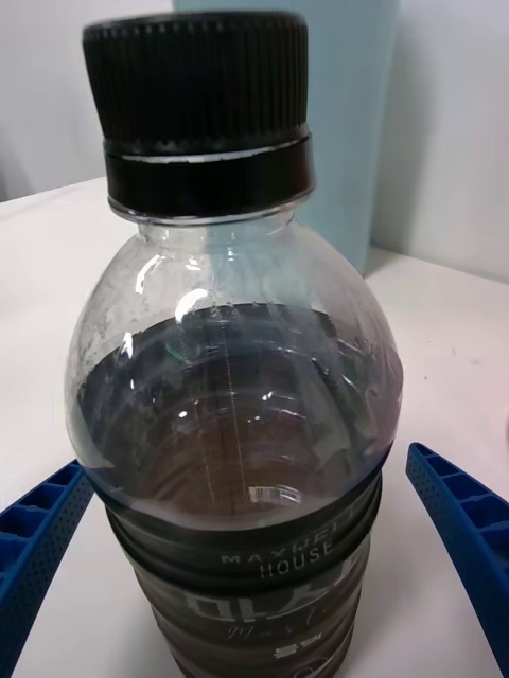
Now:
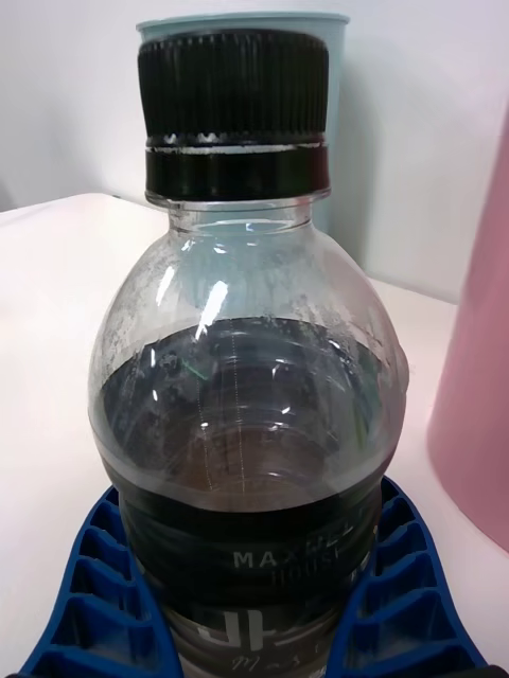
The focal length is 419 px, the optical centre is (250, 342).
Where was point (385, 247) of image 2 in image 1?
[435, 225]
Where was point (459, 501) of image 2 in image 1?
out of view
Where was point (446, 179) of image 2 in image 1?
out of view
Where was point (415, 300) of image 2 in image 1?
[470, 283]
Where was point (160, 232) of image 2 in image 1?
hidden
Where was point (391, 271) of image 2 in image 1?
[441, 251]
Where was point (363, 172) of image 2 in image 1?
[412, 141]
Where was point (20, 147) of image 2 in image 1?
[36, 131]
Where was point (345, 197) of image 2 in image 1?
[390, 170]
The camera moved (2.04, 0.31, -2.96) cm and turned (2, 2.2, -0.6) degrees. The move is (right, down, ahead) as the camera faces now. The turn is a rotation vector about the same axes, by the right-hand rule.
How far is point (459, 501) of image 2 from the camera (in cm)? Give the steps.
Match in image 1: out of view, so can't triangulate
Estimated depth ≈ 21.0 cm
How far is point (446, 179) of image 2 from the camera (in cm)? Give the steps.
Match in image 1: out of view, so can't triangulate
Estimated depth ≈ 35.5 cm
